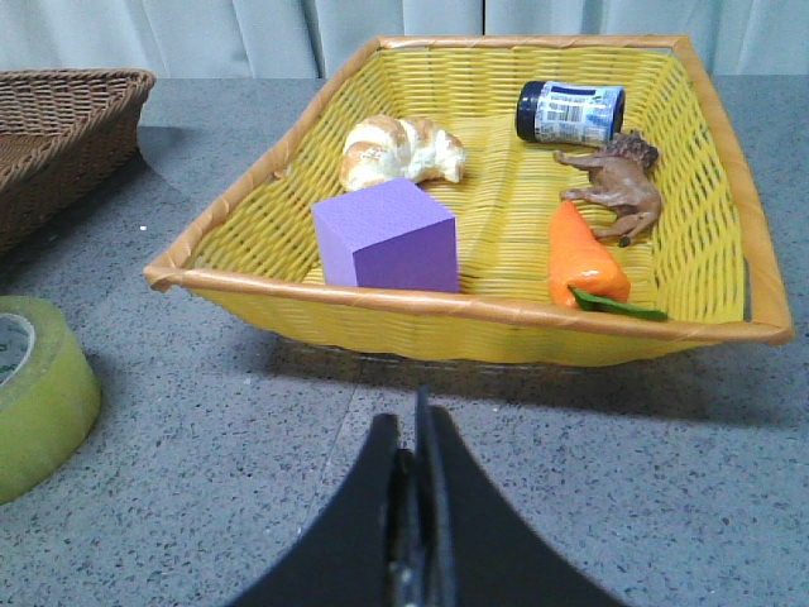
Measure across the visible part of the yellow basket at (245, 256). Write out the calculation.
Actual size: about 29.6 cm
Edge pixels: (212, 202), (757, 199)
Size in the image = sqrt((757 - 212)^2 + (202 - 199)^2) = 545 px
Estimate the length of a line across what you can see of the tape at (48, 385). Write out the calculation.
Actual size: about 8.8 cm
Edge pixels: (50, 304), (50, 473)
Size in the image = 473 - 304 = 169 px
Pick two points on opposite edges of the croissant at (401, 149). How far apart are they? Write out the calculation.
Actual size: about 9.2 cm
Edge pixels: (343, 154), (462, 145)
Size in the image = sqrt((462 - 343)^2 + (154 - 145)^2) = 119 px
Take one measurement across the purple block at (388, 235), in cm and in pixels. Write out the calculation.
Actual size: about 7.6 cm
Edge pixels: (317, 235), (455, 235)
Size in the image = 455 - 317 = 138 px
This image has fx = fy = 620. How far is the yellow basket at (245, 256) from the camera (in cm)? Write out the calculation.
Depth = focal length * actual size / size in the image = 620 * 29.6 / 545 = 33.7 cm
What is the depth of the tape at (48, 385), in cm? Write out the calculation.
Depth = focal length * actual size / size in the image = 620 * 8.8 / 169 = 32.3 cm
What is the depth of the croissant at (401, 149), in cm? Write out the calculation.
Depth = focal length * actual size / size in the image = 620 * 9.2 / 119 = 47.9 cm
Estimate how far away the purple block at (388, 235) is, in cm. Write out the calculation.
Depth = focal length * actual size / size in the image = 620 * 7.6 / 138 = 34.1 cm
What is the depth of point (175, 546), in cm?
27.0
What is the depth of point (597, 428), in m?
0.30
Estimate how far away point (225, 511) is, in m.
0.28
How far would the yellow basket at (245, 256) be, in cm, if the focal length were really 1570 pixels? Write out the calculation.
Depth = focal length * actual size / size in the image = 1570 * 29.6 / 545 = 85.3 cm
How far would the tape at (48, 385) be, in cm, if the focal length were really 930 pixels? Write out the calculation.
Depth = focal length * actual size / size in the image = 930 * 8.8 / 169 = 48.4 cm
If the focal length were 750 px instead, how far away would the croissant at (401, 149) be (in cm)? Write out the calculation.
Depth = focal length * actual size / size in the image = 750 * 9.2 / 119 = 58.0 cm
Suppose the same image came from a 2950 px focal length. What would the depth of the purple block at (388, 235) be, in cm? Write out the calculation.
Depth = focal length * actual size / size in the image = 2950 * 7.6 / 138 = 162.5 cm
